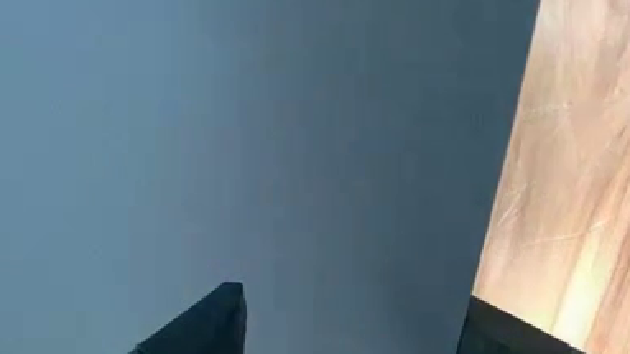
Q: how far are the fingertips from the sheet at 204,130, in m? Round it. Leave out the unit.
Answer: 0.10
